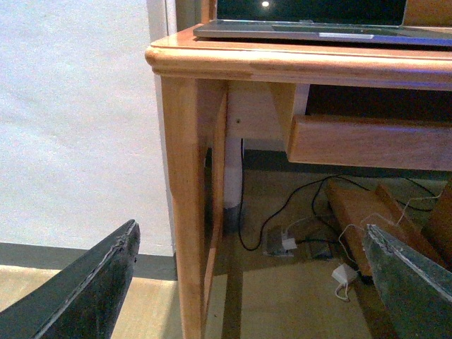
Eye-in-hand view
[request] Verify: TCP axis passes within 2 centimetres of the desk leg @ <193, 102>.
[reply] nope
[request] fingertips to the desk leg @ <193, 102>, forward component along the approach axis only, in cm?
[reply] 20.9
